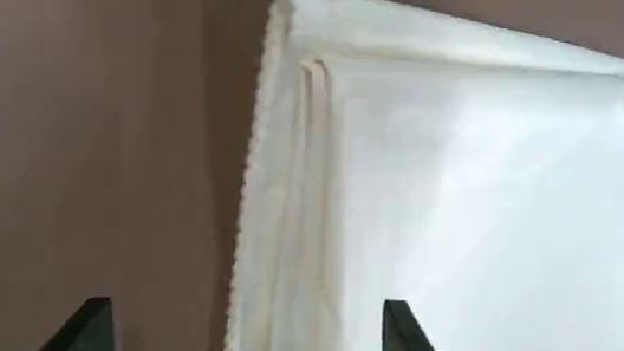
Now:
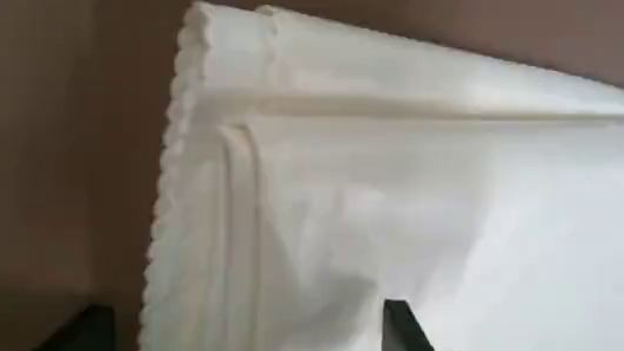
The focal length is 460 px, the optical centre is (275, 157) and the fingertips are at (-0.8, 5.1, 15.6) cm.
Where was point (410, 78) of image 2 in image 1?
[434, 37]
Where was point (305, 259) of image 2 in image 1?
[362, 165]
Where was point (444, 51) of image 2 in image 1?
[456, 20]
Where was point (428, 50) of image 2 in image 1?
[444, 18]
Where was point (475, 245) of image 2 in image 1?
[491, 166]
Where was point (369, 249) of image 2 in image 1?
[410, 161]
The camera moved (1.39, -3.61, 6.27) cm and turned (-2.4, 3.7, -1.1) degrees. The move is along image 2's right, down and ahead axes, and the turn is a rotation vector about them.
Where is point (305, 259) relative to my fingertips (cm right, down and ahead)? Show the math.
In image 1: (362, 165)
Lens distortion: small
Without the rotation = (362, 165) rotated by (2.4, -3.7, 1.1) degrees = (332, 147)
Shift in y = 147 - 259 = -112 px
Pixels from centre = 147 - 157 = -10 px
Depth = (focal length * move down - pixels from centre * move ahead) / shift = (460 * (-3.61) - (-10) * 6.27) / (-112) = (-1660.6 - (-62.7)) / (-112) = -1597.9 / (-112) = 14.3 cm
Right of the camera = (x - centre x) * depth / focal length = (305 - 275) * 14.3 / 460 = 0.9 cm
Down from the camera = (y - centre y) * depth / focal length = (259 - 157) * 14.3 / 460 = 3.2 cm
Offset = (right, down, depth) - fingertips = (0.9, 3.2, 14.3) - (-0.8, 5.1, 15.6) = (1.7, -1.9, -1.3) cm
Between the fingers? no
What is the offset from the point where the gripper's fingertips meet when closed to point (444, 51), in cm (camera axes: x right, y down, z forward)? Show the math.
In image 1: (456, 20)
Lens distortion: small
Without the rotation = (456, 20) rotated by (2.4, -3.7, 1.1) degrees = (427, 5)
Shift in y = 5 - 51 = -46 px
Pixels from centre = 5 - 157 = -152 px
Depth = (focal length * move down - pixels from centre * move ahead) / shift = (460 * (-3.61) - (-152) * 6.27) / (-46) = (-1660.6 - (-953.04)) / (-46) = -707.56 / (-46) = 15.4 cm
Right of the camera = (x - centre x) * depth / focal length = (444 - 275) * 15.4 / 460 = 5.7 cm
Down from the camera = (y - centre y) * depth / focal length = (51 - 157) * 15.4 / 460 = -3.5 cm
Offset = (right, down, depth) - fingertips = (5.7, -3.5, 15.4) - (-0.8, 5.1, 15.6) = (6.5, -8.6, -0.2) cm
Between the fingers? no
